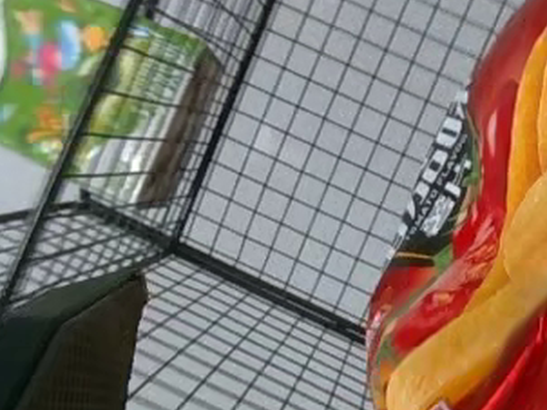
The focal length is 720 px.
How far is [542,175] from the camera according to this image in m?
0.119

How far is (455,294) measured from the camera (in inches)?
5.49

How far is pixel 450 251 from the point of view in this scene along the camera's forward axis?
0.161 m

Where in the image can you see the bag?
(540,265)

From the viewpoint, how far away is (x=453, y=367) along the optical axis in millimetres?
123

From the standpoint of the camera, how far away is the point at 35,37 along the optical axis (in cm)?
45.5

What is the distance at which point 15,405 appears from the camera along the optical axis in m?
0.068

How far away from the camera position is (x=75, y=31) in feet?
1.455

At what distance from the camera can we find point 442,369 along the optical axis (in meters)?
0.127
